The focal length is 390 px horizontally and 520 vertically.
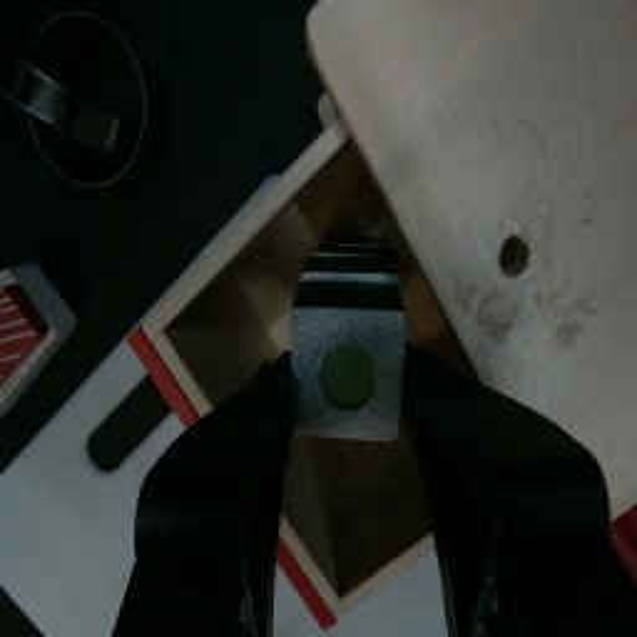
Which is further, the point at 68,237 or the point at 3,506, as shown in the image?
the point at 3,506

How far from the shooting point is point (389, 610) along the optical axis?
265mm

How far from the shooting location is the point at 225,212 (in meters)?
0.217

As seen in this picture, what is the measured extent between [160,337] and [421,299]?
141mm

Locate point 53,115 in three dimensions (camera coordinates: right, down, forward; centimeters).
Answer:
(-10.3, -5.9, 14.9)

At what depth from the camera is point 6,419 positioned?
241 mm

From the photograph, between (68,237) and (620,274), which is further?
(68,237)

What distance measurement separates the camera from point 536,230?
11.3cm

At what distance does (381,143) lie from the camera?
0.109m

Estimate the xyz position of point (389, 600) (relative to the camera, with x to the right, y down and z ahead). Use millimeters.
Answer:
(46, 143, 263)

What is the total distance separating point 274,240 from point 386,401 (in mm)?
111

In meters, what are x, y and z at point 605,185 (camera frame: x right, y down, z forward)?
(0.081, -0.029, 0.110)

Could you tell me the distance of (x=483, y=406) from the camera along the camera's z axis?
0.094 metres

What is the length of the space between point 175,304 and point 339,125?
73 mm

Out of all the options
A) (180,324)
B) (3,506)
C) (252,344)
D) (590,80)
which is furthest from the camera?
(3,506)

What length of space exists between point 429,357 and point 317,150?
6.1 centimetres

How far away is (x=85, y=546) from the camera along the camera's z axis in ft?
0.844

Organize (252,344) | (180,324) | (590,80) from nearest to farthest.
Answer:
(590,80), (180,324), (252,344)

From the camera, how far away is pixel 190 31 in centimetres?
20.1

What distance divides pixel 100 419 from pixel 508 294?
9.26 inches

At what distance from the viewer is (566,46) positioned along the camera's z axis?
10.4cm

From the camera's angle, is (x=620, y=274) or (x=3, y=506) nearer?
(x=620, y=274)

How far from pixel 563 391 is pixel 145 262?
8.20 inches
